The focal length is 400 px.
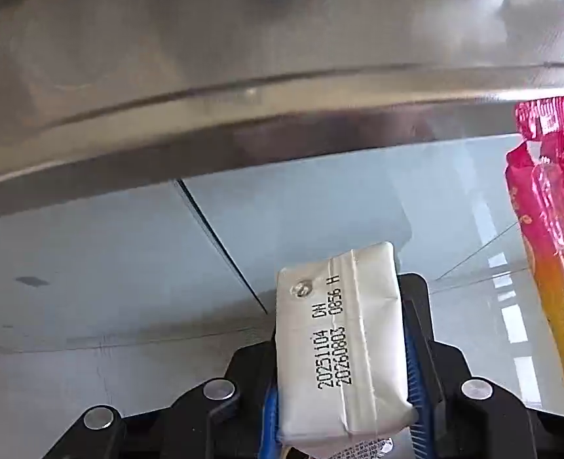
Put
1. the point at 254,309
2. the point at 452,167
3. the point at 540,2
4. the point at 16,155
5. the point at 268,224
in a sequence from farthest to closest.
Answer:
the point at 254,309 > the point at 268,224 > the point at 452,167 > the point at 540,2 > the point at 16,155

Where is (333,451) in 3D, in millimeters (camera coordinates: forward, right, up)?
(85, 10, -53)

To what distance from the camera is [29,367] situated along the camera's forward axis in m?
0.874

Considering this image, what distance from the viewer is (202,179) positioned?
0.238 m

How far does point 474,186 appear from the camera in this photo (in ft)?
1.051

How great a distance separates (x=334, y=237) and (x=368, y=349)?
0.313 meters

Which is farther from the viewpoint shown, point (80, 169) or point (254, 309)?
point (254, 309)

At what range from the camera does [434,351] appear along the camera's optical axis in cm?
8.6

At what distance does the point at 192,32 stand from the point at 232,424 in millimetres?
169

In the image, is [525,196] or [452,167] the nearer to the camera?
[525,196]

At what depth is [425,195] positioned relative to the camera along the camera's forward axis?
0.319 meters

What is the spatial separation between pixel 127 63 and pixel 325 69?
0.094 metres

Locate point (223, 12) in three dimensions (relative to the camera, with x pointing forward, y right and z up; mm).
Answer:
(178, -32, 106)

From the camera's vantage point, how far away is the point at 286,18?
0.175 metres

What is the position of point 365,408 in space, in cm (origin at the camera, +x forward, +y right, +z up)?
(7.8, 1.6, -3.8)

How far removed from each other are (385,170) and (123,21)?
18.9 centimetres

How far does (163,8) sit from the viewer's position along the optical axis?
0.182 meters

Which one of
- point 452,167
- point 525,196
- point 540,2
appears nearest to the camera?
point 525,196

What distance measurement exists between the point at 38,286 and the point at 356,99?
1.338 ft

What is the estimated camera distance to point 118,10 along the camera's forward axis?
0.185 meters

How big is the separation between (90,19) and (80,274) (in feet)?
0.891

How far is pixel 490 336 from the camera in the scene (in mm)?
854
